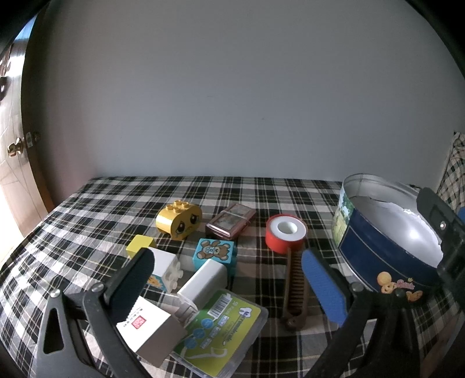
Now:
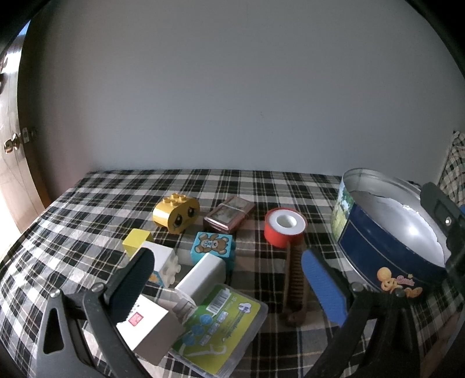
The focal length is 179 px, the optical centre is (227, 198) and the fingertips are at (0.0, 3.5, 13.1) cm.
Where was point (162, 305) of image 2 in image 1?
[164, 309]
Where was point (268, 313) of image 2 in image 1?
[268, 317]
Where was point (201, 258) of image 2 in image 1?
[203, 264]
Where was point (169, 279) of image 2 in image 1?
[172, 284]
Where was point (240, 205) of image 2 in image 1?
[242, 212]
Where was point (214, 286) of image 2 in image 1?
[215, 291]
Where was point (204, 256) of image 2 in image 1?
[206, 262]
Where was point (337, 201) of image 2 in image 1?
[338, 207]
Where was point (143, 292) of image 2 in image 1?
[146, 296]
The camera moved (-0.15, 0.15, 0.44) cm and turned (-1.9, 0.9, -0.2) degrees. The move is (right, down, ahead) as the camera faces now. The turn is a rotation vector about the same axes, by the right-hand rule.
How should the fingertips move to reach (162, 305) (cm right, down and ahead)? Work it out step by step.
Same point in image 1: (164, 309)
Lens distortion: too large to triangulate
Depth ~ 14.4 cm
Right of the camera ~ -6.4 cm
Down from the camera ~ 10.6 cm
Offset = (right, down, depth) - fingertips = (-6.4, 10.6, 14.4) - (0.0, 3.5, 13.1) = (-6.4, 7.1, 1.3) cm
Between the fingers? no
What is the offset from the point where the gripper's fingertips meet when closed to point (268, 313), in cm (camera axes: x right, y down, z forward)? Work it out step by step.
Same point in image 1: (268, 317)
Lens distortion: too large to triangulate
Depth ~ 13.9 cm
Right of the camera ~ 3.9 cm
Down from the camera ~ 10.8 cm
Offset = (right, down, depth) - fingertips = (3.9, 10.8, 13.9) - (0.0, 3.5, 13.1) = (3.9, 7.3, 0.8) cm
Between the fingers? no
